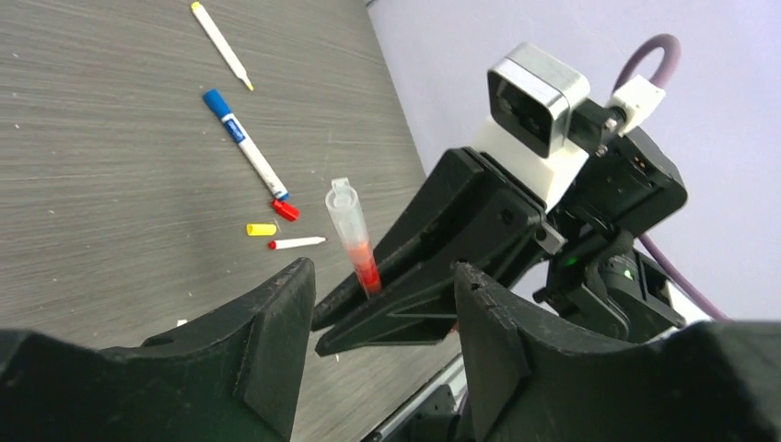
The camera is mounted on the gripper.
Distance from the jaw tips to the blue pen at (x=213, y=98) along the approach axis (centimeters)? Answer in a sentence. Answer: Along the gripper's pointing direction, the blue pen at (x=213, y=98) lies ahead of the fingertips by 30 centimeters.
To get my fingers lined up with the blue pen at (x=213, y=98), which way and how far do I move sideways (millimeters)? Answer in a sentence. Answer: With respect to the gripper tips, the lateral displacement of the blue pen at (x=213, y=98) is 191 millimeters to the left.
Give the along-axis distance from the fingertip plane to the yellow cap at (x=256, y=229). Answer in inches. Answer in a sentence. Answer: Moving straight along its axis, the tool tip reaches the level of the yellow cap at (x=256, y=229) after 7 inches.
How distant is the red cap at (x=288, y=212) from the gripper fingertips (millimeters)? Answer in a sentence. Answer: Distance from the claw tips to the red cap at (x=288, y=212) is estimated at 339 millimeters.
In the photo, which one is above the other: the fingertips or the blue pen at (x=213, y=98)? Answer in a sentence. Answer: In the photo, the blue pen at (x=213, y=98) is above the fingertips.
